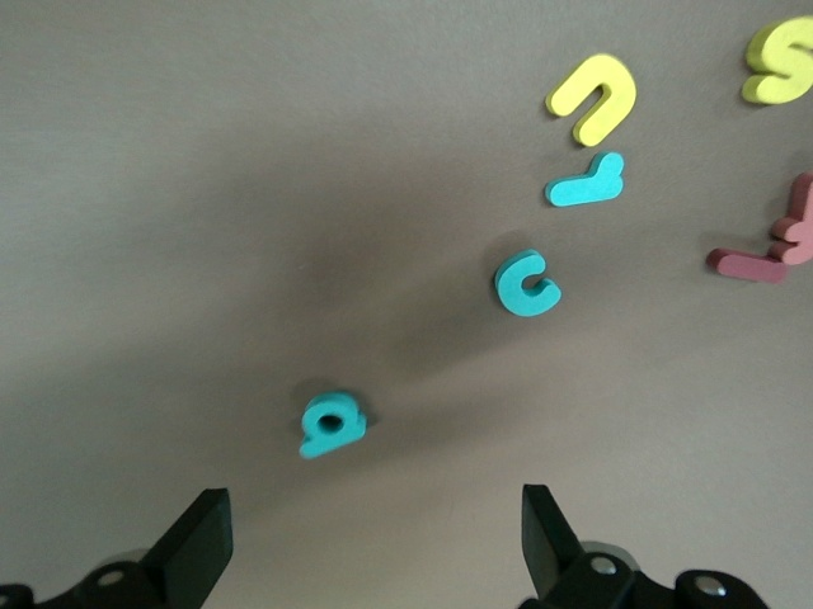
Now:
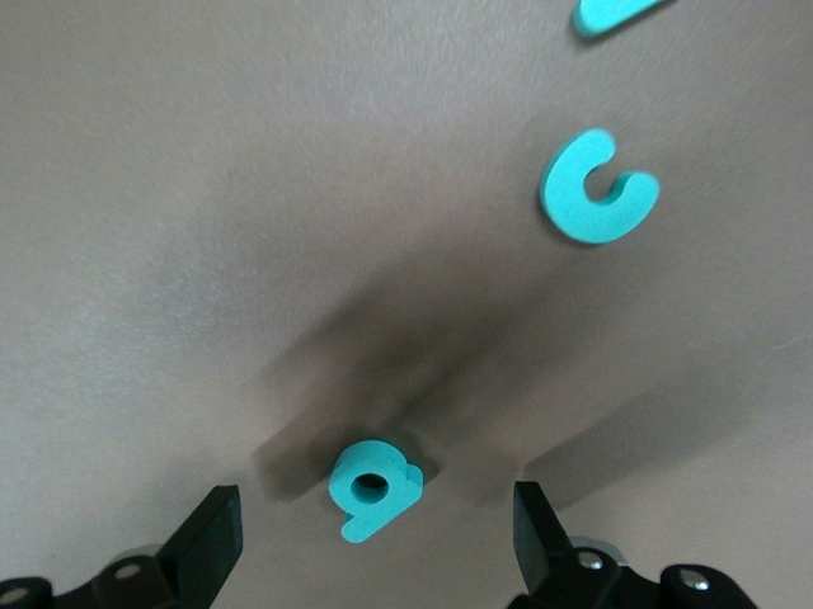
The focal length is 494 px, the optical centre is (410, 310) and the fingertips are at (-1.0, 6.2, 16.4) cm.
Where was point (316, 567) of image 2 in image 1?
[270, 470]
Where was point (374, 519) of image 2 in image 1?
[326, 444]
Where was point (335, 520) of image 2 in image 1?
[295, 441]
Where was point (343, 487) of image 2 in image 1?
[311, 421]
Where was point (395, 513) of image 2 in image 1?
[343, 442]
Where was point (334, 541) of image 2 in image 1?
[291, 454]
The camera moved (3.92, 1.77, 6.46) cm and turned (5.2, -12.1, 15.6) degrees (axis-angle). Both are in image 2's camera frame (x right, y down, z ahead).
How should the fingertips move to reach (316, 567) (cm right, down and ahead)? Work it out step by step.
In image 1: (270, 470)
Lens distortion: small
With the camera's turn undone = (270, 470) rotated by (-5.2, 12.1, -15.6) degrees = (428, 534)
Disparity in x = 428 − 316 = 112 px
Pixels from centre = 428 − 410 = 18 px
Depth = (focal length × move right − pixels from centre × move ahead) / disparity = (494 × 3.92 − 18 × 6.46) / 112 = (1936.48 − 116.28) / 112 = 1820.2 / 112 = 16.3 cm
Right of the camera = (x − centre x) × depth / focal length = (316 − 410) × 16.3 / 494 = -3.1 cm
Down from the camera = (y − centre y) × depth / focal length = (567 − 310) × 16.3 / 494 = 8.5 cm
Offset = (right, down, depth) − fingertips = (-3.1, 8.5, 16.3) − (-1.0, 6.2, 16.4) = (-2.1, 2.3, -0.1) cm
If I closed now, would that point be between the fingertips? no
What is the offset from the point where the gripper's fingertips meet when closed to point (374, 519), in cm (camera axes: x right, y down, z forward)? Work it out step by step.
In image 1: (326, 444)
Lens distortion: small
With the camera's turn undone = (326, 444) rotated by (-5.2, 12.1, -15.6) degrees = (475, 496)
Disparity in x = 475 − 374 = 101 px
Pixels from centre = 475 − 410 = 65 px
Depth = (focal length × move right − pixels from centre × move ahead) / disparity = (494 × 3.92 − 65 × 6.46) / 101 = (1936.48 − 419.9) / 101 = 1516.58 / 101 = 15.0 cm
Right of the camera = (x − centre x) × depth / focal length = (374 − 410) × 15.0 / 494 = -1.1 cm
Down from the camera = (y − centre y) × depth / focal length = (519 − 310) × 15.0 / 494 = 6.3 cm
Offset = (right, down, depth) − fingertips = (-1.1, 6.3, 15.0) − (-1.0, 6.2, 16.4) = (-0.1, 0.1, -1.4) cm
If I closed now, would that point be between the fingertips? yes
